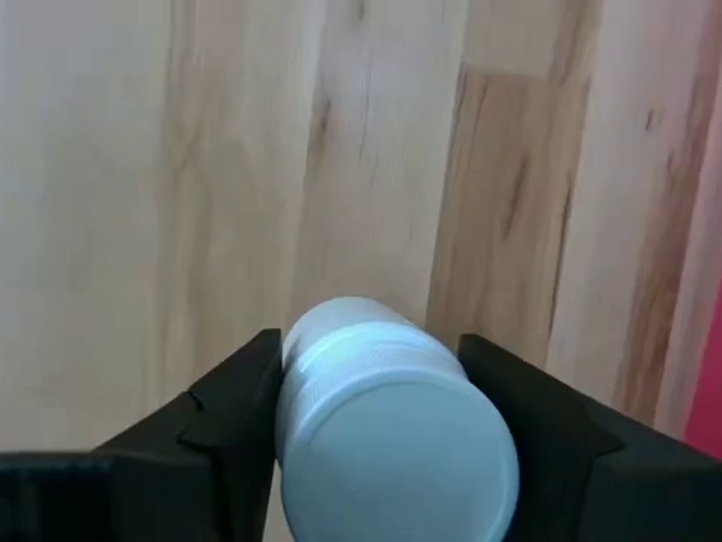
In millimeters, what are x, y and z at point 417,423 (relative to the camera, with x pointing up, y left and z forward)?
(-22, -8, 70)

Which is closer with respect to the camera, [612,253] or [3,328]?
[3,328]

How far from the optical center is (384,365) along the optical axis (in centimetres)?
7.1

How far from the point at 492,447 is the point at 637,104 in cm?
14.1

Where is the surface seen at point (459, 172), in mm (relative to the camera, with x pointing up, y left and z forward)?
(31, -31, 156)

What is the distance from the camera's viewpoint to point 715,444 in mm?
165

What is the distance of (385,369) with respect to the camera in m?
0.070

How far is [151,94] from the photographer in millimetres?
139

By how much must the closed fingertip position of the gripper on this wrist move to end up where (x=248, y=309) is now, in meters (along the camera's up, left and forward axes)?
(0.008, 0.039, 0.040)

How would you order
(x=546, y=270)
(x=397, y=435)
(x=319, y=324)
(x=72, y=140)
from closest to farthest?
(x=397, y=435), (x=319, y=324), (x=72, y=140), (x=546, y=270)

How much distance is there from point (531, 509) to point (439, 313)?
0.086 m

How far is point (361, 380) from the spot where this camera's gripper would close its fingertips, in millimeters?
41

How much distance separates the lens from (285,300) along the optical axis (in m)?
0.151

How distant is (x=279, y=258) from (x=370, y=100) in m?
0.056

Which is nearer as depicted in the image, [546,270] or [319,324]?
[319,324]

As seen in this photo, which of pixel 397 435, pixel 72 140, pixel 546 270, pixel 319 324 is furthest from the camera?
pixel 546 270

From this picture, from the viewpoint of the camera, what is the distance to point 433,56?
0.151 meters

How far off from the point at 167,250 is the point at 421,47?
0.325ft

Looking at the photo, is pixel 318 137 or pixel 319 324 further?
pixel 318 137

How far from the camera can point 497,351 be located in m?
0.097

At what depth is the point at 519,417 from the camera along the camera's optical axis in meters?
0.079

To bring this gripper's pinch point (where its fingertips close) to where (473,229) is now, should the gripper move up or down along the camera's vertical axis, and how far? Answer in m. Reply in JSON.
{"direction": "up", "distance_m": 0.033}

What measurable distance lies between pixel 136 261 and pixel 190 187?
28mm

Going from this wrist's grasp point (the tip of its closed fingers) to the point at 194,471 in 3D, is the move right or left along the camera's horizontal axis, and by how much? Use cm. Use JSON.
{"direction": "left", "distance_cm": 2.3}

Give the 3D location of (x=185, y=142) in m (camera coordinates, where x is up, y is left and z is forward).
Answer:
(0.038, 0.052, 0.142)

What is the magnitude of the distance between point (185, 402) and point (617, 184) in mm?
153

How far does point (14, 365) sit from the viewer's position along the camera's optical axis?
0.460ft
